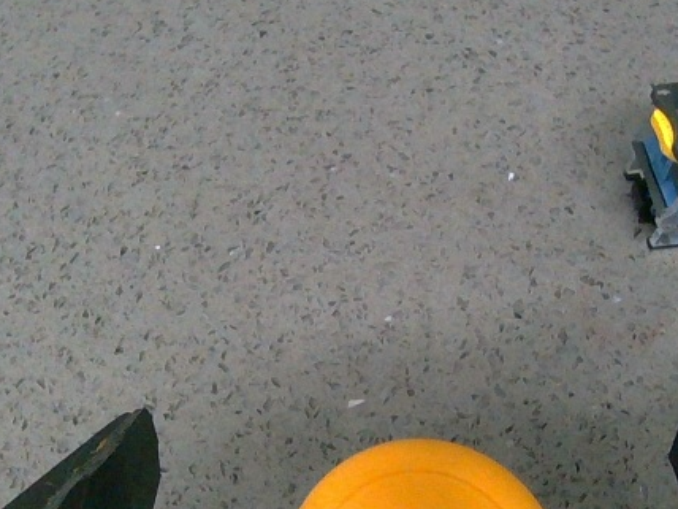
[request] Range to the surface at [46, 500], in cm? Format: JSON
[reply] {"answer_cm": 7.5}
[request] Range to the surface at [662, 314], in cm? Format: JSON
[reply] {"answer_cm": 17.2}
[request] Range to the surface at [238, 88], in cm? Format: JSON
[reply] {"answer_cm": 23.5}
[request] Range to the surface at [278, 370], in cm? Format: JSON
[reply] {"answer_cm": 17.5}
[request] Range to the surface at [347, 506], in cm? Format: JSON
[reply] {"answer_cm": 8.3}
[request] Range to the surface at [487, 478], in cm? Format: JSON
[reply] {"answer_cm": 8.3}
